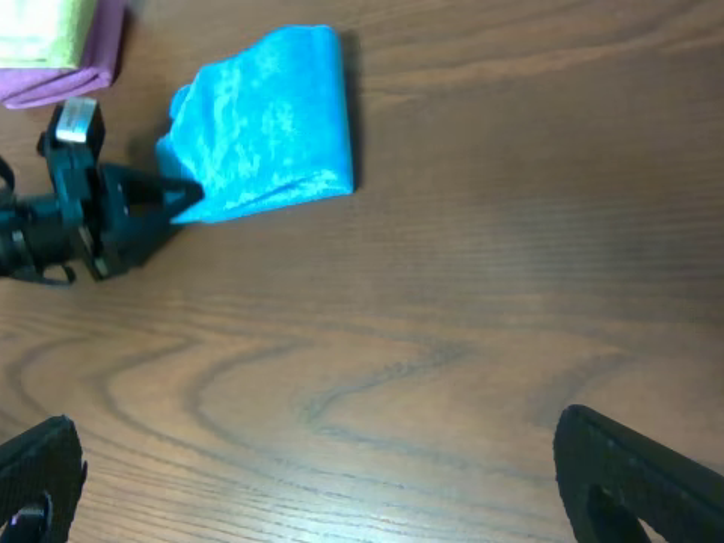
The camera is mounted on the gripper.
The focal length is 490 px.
**Question:** How far away is the blue cloth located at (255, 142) from the hand's fingertips?
**Answer:** 30.0 centimeters

